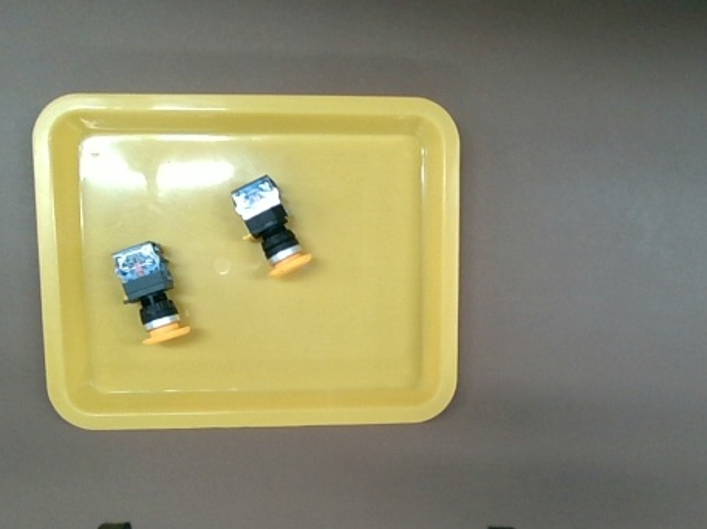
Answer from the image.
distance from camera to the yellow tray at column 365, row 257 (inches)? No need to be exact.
~20 in

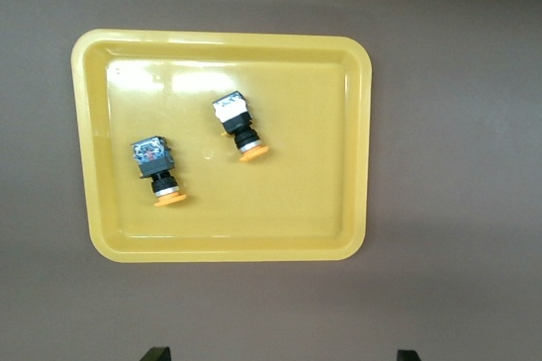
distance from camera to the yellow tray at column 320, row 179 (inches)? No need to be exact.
~19 in

